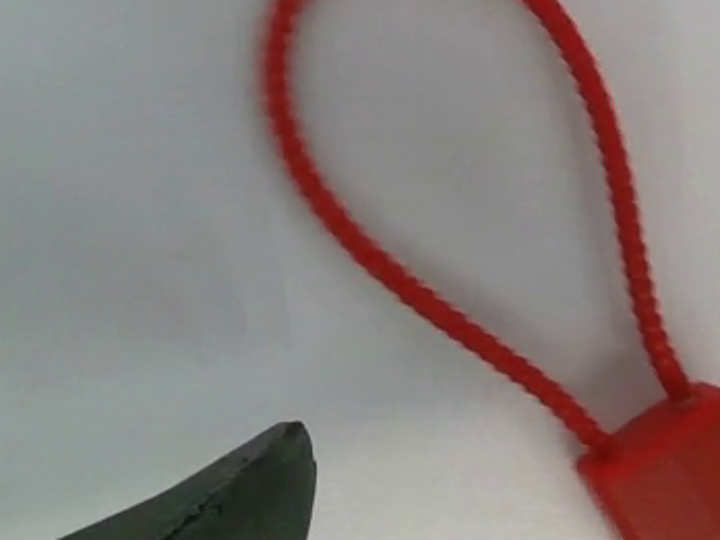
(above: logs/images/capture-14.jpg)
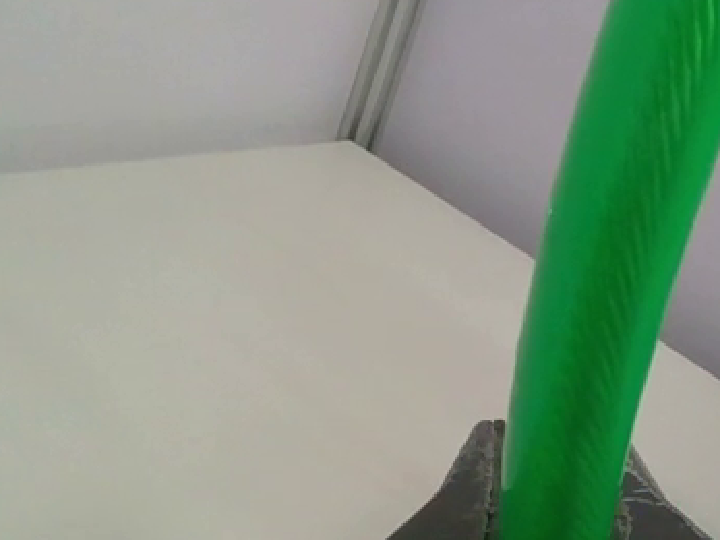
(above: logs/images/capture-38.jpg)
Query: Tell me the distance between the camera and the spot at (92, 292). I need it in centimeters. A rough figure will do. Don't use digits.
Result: Fifty-six centimetres.
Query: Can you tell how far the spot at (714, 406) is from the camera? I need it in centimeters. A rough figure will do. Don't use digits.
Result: Sixty-five centimetres.
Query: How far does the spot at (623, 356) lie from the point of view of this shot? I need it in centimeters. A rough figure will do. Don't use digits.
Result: Seven centimetres.
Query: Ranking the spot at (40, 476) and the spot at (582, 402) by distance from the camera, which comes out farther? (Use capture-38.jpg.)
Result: The spot at (40, 476).
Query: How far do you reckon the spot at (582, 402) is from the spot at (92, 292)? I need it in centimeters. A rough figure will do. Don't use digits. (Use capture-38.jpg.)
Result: Fifty-one centimetres.
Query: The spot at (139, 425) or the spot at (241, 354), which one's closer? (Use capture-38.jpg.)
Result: The spot at (139, 425).
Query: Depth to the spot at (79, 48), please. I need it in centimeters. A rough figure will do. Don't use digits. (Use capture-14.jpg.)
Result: Seventeen centimetres.
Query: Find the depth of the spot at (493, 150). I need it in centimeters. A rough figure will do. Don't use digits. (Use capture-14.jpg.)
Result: Seventeen centimetres.
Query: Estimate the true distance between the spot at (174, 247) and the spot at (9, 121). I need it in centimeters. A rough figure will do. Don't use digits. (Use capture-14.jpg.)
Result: Three centimetres.
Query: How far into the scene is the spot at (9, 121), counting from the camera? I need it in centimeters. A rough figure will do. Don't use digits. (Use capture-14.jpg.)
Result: Seventeen centimetres.
